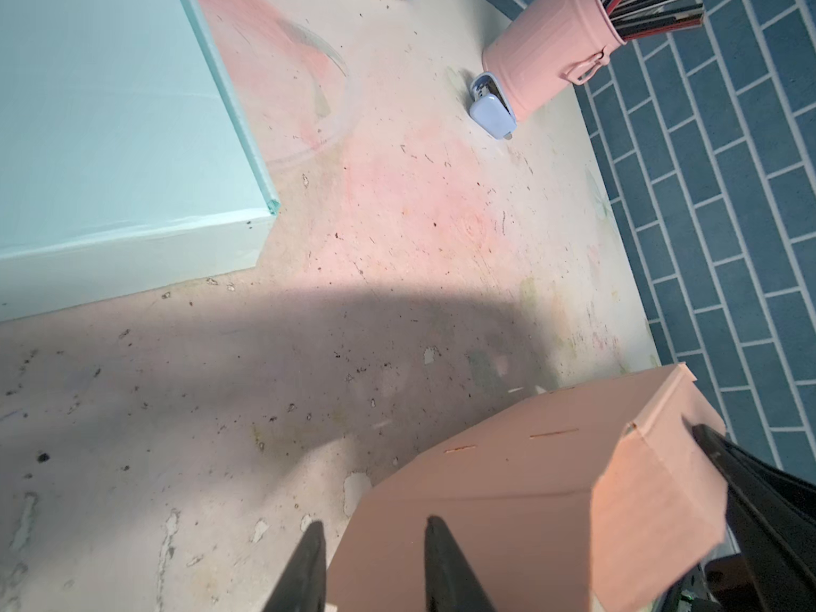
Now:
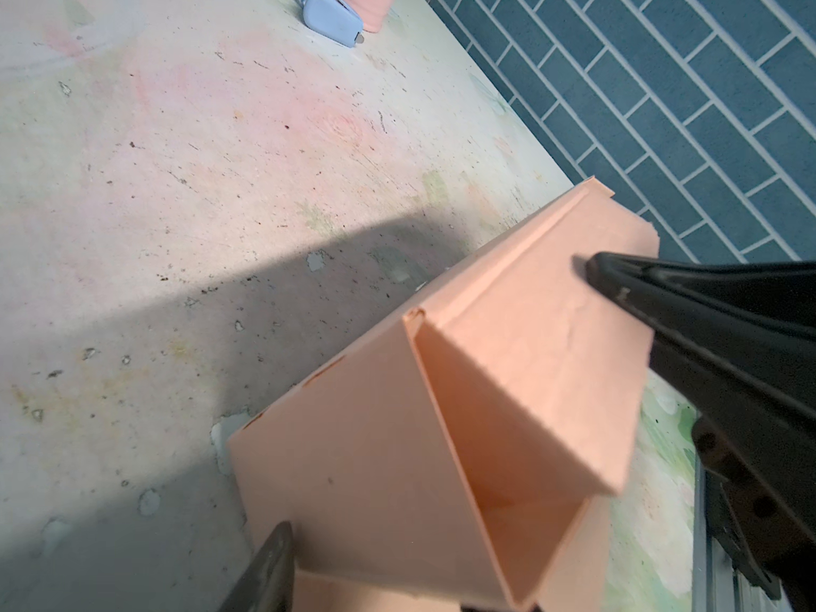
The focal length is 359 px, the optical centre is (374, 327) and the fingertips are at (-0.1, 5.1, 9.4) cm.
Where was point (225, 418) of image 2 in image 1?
[353, 474]
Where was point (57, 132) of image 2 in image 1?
[296, 221]
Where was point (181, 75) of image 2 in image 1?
[375, 169]
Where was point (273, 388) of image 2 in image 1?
[384, 458]
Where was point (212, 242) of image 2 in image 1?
[369, 329]
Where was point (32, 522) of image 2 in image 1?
[251, 518]
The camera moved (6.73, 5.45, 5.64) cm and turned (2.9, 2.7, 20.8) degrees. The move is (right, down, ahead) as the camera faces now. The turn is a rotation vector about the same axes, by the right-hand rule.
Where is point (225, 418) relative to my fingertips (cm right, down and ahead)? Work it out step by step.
Match in image 1: (353, 474)
Lens distortion: small
Corrected for the turn = (353, 474) rotated by (-2.9, -2.7, -20.8) degrees = (394, 496)
Shift in x = 394 - 225 = 169 px
Pixels from centre = 394 - 374 = 20 px
Depth = (focal length × move right - pixels from centre × move ahead) / shift = (359 × 6.73 - 20 × 5.64) / 169 = (2416.07 - 112.8) / 169 = 2303.27 / 169 = 13.6 cm
Right of the camera ≈ -5.7 cm
Down from the camera ≈ 3.2 cm
Offset = (right, down, depth) - fingertips = (-5.7, 3.2, 13.6) - (-0.1, 5.1, 9.4) = (-5.6, -1.9, 4.2) cm
Between the fingers? no
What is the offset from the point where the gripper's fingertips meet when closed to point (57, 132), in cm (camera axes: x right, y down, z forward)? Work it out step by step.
Match in image 1: (296, 221)
Lens distortion: small
Corrected for the turn = (296, 221) rotated by (-2.9, -2.7, -20.8) degrees = (250, 276)
Shift in x = 250 - 57 = 193 px
Pixels from centre = 250 - 374 = -124 px
Depth = (focal length × move right - pixels from centre × move ahead) / shift = (359 × 6.73 - (-124) × 5.64) / 193 = (2416.07 - (-699.36)) / 193 = 3115.43 / 193 = 16.1 cm
Right of the camera ≈ -14.2 cm
Down from the camera ≈ -8.2 cm
Offset = (right, down, depth) - fingertips = (-14.2, -8.2, 16.1) - (-0.1, 5.1, 9.4) = (-14.1, -13.3, 6.7) cm
Between the fingers? no
